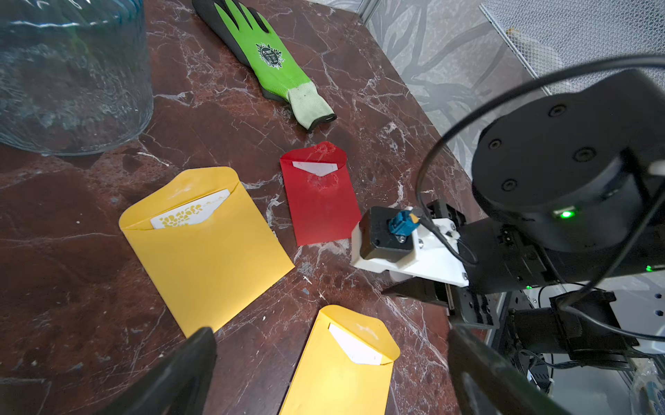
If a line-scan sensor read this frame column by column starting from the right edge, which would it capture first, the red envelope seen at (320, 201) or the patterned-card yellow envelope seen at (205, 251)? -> the red envelope
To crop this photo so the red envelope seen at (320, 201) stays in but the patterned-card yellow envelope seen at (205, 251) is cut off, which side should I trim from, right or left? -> left
